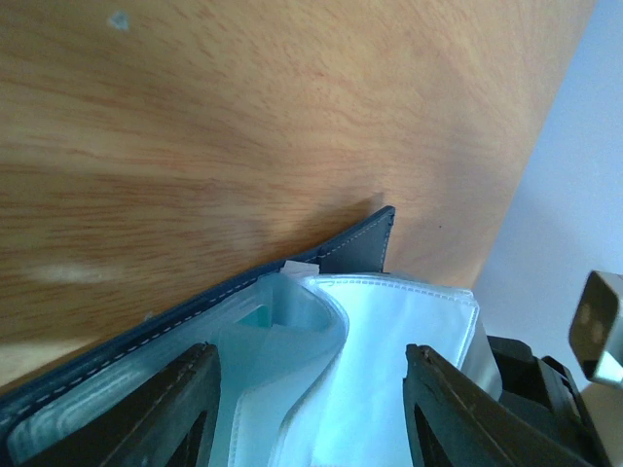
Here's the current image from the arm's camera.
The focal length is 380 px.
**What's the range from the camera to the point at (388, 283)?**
about 13.8 cm

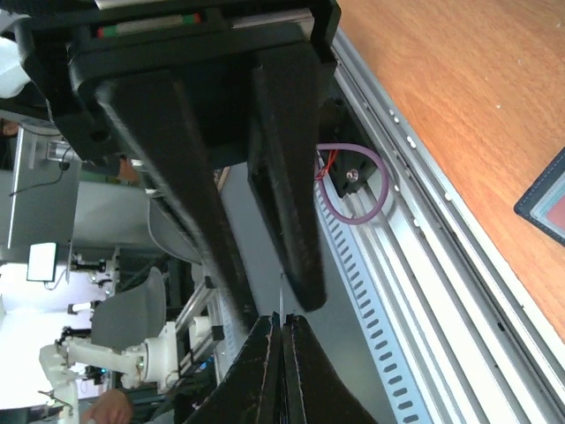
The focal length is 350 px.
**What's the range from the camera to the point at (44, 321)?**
about 270.7 cm

